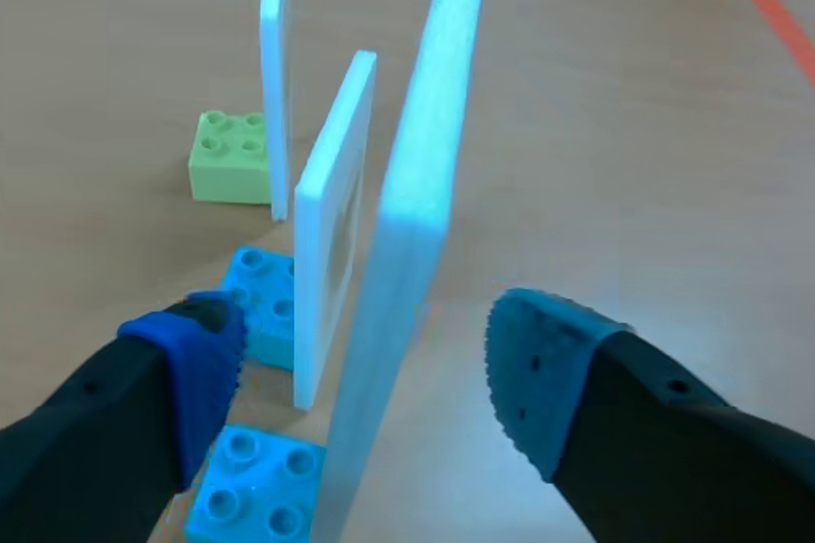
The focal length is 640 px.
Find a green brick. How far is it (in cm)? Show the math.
Position in the image: (229, 159)
Edge pixels: (229, 114), (229, 203)
Size in the image = 203 - 114 = 89 px
Real size ≈ 3.6 cm
Distance from the camera = focal length × real size / size in the image = 640 × 3.6 / 89 = 25.9 cm
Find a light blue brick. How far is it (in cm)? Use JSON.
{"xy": [256, 484], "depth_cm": 16.3}
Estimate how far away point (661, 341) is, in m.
0.230
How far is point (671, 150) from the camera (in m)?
0.299
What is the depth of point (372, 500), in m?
0.186
